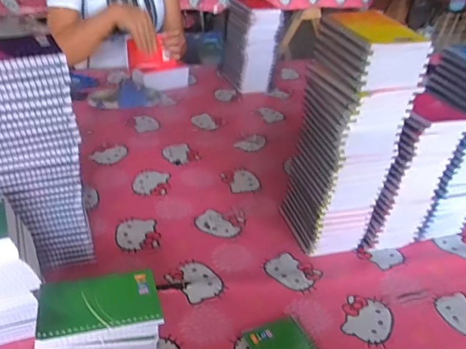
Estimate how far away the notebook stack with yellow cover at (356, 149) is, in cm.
67.0
